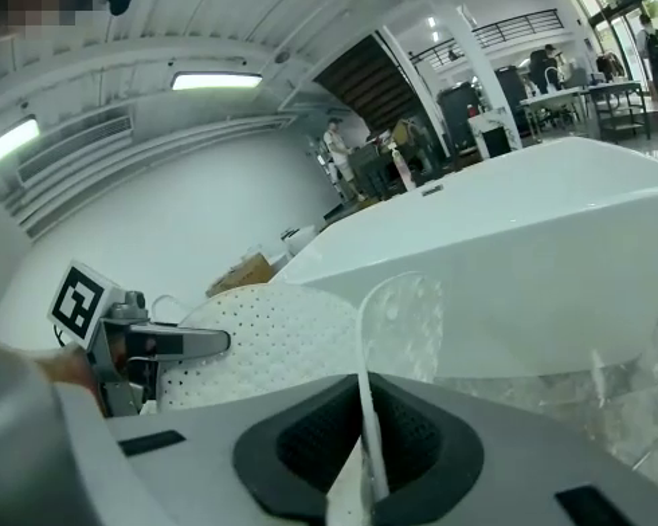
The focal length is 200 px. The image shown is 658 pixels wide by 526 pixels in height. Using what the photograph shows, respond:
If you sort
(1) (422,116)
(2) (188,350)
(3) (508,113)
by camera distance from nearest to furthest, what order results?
(2) (188,350), (3) (508,113), (1) (422,116)

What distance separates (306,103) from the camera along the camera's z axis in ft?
12.550

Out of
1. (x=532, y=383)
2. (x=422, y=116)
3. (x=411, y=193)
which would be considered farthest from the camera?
(x=422, y=116)

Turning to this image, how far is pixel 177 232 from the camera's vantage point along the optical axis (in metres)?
2.494

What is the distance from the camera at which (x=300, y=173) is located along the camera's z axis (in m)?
4.428

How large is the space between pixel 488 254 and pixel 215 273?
3109 millimetres

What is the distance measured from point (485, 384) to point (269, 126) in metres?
5.100

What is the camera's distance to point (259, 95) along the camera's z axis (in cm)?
300.1

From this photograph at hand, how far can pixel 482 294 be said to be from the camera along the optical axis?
0.375 metres

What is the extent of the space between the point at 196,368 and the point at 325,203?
16.037ft

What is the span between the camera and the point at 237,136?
10.768ft

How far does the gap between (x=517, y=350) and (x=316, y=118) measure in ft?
20.360

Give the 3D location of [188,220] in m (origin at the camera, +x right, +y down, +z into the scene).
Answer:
(-1.993, -0.604, 2.629)

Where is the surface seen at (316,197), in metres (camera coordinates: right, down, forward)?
(-0.313, -1.510, 4.643)

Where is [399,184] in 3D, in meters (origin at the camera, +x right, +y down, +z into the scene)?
(1.051, -1.219, 2.880)

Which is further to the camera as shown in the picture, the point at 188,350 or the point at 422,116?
the point at 422,116

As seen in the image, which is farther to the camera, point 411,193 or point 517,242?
point 411,193

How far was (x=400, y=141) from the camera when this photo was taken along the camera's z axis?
8.915 ft

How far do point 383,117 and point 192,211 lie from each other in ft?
14.766

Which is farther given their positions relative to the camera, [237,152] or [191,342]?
[237,152]

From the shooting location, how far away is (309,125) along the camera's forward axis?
489.5 cm

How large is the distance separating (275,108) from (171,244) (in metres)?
3.188

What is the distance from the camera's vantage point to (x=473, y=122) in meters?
1.773
